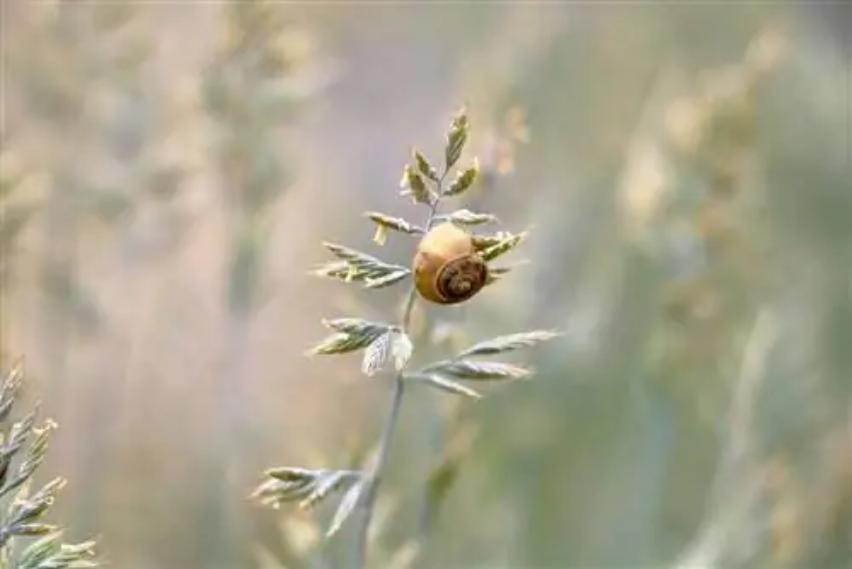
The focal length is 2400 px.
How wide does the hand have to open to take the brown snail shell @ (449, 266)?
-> 1.2 centimetres
